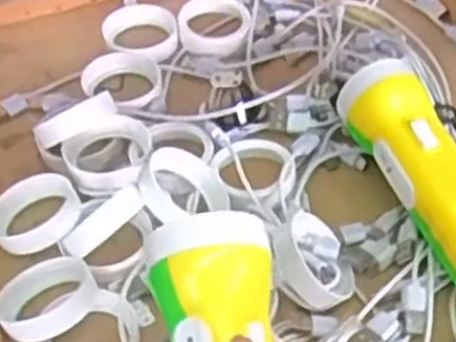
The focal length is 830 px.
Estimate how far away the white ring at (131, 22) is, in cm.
60.1
